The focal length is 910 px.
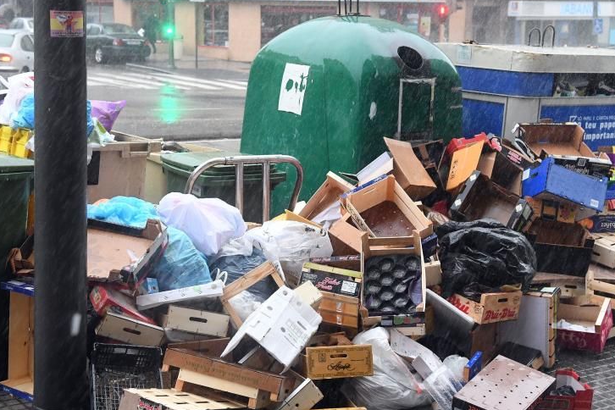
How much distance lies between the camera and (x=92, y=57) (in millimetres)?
32881

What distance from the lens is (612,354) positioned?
5.93 meters

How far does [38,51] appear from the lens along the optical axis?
4.33 metres

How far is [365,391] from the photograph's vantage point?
4.85 meters

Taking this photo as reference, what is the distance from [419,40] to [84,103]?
3.67 metres

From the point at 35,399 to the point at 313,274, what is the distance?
1670 millimetres

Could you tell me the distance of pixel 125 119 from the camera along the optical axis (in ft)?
55.2

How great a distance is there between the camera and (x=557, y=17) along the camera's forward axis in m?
43.1

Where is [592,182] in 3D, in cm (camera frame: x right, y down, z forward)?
(195, -15, 626)

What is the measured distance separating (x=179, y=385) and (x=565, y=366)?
2528mm

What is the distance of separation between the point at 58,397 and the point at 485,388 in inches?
87.4

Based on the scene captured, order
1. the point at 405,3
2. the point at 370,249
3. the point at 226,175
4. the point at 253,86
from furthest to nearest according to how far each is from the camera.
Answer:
1. the point at 405,3
2. the point at 253,86
3. the point at 226,175
4. the point at 370,249

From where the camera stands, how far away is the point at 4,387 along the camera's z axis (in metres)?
4.85

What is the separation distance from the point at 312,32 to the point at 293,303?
3.40 metres

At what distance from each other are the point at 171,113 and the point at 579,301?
13370 mm

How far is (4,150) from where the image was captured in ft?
22.2

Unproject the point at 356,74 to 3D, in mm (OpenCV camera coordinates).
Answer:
(367, -981, 6864)

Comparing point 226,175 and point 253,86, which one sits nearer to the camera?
point 226,175

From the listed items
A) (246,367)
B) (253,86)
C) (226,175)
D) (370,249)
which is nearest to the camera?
(246,367)

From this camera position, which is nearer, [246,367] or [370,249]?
[246,367]

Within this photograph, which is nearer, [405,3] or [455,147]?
[455,147]

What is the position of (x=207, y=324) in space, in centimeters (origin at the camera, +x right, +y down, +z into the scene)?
(-53, 63, 479)

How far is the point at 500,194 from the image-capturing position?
640 centimetres
